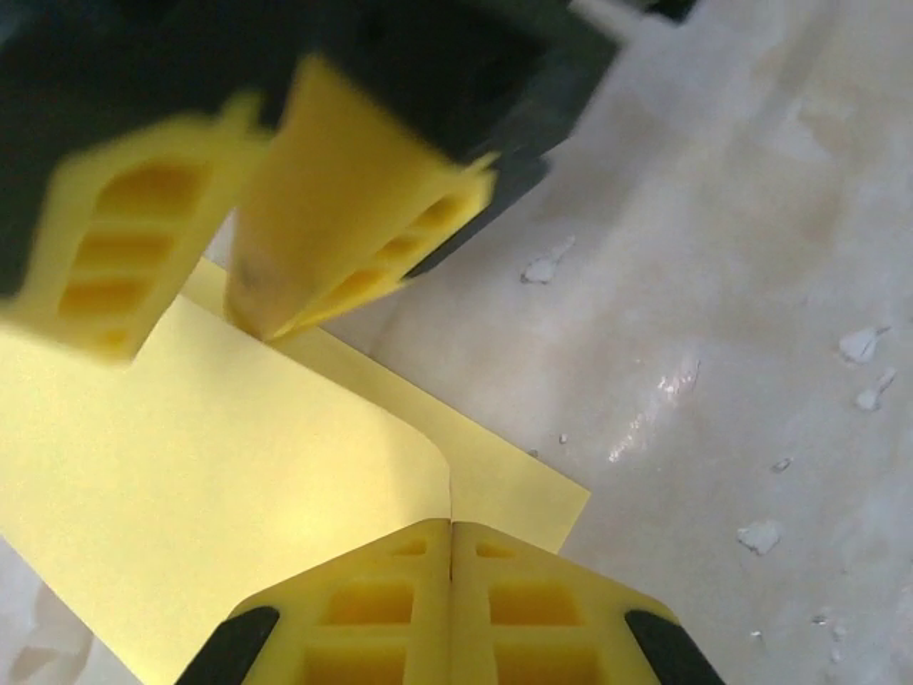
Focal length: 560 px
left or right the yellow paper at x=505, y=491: right
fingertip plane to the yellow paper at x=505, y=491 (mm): 35
